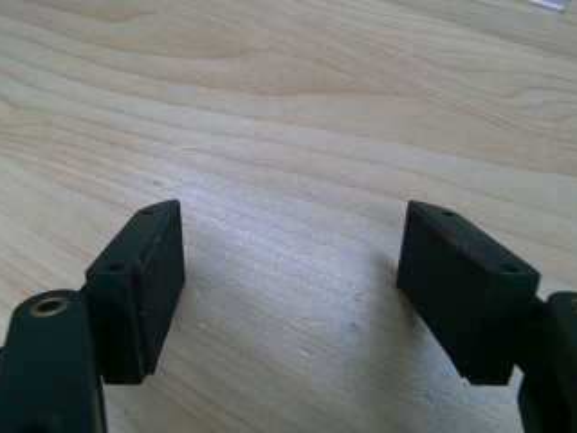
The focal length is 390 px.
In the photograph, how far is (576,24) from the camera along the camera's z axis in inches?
6.64

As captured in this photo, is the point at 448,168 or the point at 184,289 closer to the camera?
the point at 184,289

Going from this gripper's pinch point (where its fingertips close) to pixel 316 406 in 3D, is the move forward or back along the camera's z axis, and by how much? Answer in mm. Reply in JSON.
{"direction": "back", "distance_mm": 21}

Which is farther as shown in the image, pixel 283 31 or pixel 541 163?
pixel 283 31

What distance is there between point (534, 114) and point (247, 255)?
11.3cm

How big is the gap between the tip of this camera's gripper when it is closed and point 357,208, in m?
0.022

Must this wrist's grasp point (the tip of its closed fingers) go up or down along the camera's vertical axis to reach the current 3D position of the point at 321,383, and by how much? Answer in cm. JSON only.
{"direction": "down", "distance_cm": 3.3}

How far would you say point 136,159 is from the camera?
4.82 inches

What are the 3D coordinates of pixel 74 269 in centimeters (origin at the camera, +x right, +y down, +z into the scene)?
(-5.9, 1.5, 10.3)

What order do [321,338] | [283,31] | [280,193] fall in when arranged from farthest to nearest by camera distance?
[283,31] → [280,193] → [321,338]

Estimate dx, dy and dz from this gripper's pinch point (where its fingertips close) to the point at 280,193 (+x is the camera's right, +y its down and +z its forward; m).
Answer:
(-0.003, -0.013, 0.007)

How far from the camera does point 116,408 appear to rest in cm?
8.8

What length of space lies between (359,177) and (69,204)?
0.089 m

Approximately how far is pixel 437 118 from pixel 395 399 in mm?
93

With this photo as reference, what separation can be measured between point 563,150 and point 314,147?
82mm

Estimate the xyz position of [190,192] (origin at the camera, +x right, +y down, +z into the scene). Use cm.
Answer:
(-3.0, -0.7, 11.8)

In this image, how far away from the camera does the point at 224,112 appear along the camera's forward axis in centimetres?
13.4

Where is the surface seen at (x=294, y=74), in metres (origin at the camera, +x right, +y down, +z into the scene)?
(0.002, -0.052, 0.145)

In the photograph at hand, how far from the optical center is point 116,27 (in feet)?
0.502

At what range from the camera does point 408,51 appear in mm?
155

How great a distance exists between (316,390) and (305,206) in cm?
5.1

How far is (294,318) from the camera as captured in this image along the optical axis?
3.99 inches

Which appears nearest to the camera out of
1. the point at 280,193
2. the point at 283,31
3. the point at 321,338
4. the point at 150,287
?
the point at 150,287

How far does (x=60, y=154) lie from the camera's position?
12.2cm

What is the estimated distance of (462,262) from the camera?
7.2 cm

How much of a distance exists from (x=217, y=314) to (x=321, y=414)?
34 mm

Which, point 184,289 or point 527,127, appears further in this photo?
point 527,127
